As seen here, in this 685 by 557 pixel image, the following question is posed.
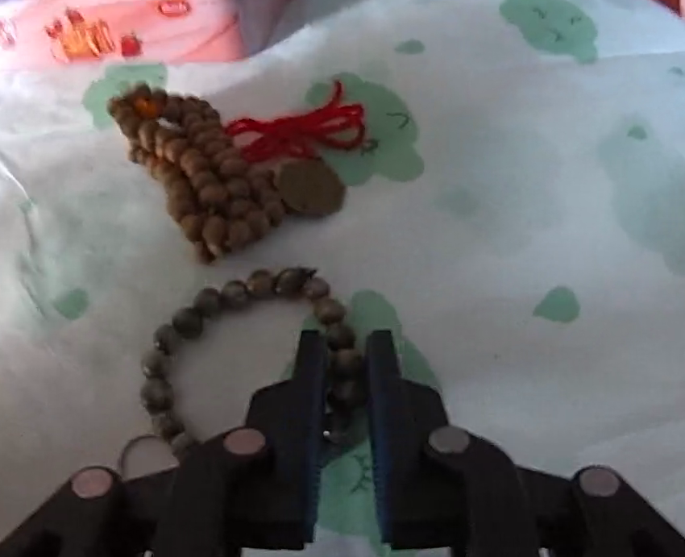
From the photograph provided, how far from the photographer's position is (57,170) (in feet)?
0.581

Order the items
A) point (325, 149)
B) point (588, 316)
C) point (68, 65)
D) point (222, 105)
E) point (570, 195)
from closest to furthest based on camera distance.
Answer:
point (588, 316)
point (570, 195)
point (325, 149)
point (222, 105)
point (68, 65)

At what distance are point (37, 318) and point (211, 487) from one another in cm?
10.9

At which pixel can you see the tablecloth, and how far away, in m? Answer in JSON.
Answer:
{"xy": [552, 169], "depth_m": 0.153}

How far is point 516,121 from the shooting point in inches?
6.59

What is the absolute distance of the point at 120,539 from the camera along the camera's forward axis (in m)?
0.065

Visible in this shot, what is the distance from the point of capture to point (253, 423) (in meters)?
0.091

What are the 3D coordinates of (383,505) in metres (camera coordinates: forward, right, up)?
(0.073, 0.006, -0.036)

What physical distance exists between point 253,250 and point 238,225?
0.017 meters

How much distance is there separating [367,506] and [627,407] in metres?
0.070

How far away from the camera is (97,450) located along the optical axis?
0.119 meters

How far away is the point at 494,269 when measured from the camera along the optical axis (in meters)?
0.138

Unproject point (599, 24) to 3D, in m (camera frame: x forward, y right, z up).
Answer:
(0.194, 0.127, 0.120)

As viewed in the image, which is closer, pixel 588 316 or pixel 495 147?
pixel 588 316

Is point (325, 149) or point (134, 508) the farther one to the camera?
point (325, 149)

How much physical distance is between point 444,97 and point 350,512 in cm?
14.9

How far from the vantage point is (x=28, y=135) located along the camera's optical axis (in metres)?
0.192

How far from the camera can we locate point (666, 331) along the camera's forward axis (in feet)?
0.386

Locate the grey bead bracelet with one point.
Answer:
(224, 356)
